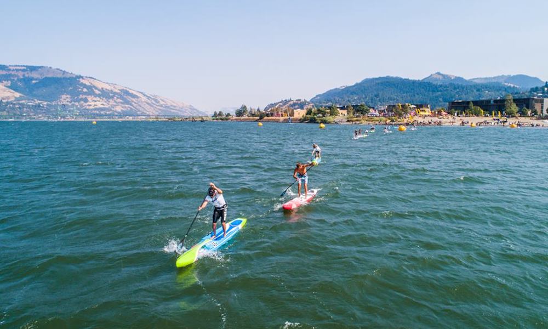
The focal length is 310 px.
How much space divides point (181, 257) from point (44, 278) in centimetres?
536

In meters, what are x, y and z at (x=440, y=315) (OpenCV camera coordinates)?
(5.37, 4.84, 10.07)

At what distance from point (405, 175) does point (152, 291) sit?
26.6 m

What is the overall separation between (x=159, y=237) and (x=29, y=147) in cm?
5553

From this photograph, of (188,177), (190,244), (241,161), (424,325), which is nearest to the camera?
(424,325)

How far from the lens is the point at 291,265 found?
1344cm

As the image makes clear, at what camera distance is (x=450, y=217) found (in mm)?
18859

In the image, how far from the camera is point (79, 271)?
43.1ft

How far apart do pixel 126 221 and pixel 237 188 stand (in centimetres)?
973

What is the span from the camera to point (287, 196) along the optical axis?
949 inches

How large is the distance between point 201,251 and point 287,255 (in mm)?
3974

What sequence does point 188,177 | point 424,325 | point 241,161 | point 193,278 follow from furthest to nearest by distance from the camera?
1. point 241,161
2. point 188,177
3. point 193,278
4. point 424,325

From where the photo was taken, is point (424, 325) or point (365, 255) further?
point (365, 255)

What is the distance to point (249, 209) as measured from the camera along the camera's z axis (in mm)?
21094

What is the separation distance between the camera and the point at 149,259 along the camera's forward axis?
1416 cm

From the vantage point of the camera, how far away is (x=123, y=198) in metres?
23.4

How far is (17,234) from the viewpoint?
16.8 meters

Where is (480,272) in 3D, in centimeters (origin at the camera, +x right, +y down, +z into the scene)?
(834, 436, 1262)

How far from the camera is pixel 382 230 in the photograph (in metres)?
16.9

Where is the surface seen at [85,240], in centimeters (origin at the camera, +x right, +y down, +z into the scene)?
(-966, 392, 1606)

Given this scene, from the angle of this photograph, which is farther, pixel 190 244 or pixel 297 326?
pixel 190 244

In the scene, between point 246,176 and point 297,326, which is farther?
point 246,176

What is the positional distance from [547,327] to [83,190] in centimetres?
2870
